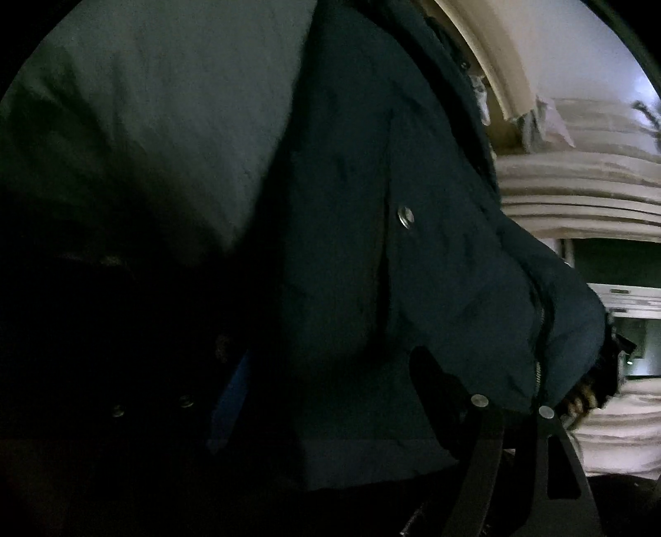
Q1. how far away is point (504, 114) from the camera in this shot
A) 59.6cm B) 32.0cm C) 206.3cm D) 110.9cm
A1. A)

Q2. the depth at point (489, 110)?
A) 239.5cm B) 23.2cm C) 50.5cm D) 110.0cm
A2. D)

Q3. Depth reading at point (481, 93)?
A) 203.9cm B) 81.7cm C) 129.1cm
A3. B)

Q4. Depth-wise, which is further back, point (505, 141) or point (539, 195)?
A) point (505, 141) B) point (539, 195)
A4. A)

